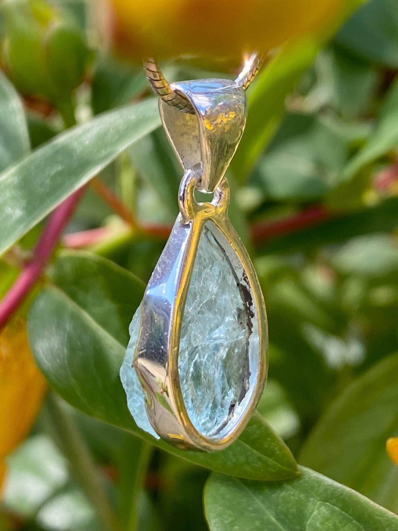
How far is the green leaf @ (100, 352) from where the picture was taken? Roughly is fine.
81 mm
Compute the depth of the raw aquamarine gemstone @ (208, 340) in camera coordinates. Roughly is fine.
76 mm
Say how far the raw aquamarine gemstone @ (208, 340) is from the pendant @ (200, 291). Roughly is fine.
5 mm
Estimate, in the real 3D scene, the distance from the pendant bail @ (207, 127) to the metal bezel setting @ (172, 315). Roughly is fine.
16 mm
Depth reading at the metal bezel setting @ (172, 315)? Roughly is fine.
69 mm
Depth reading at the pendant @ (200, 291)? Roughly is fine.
75 mm
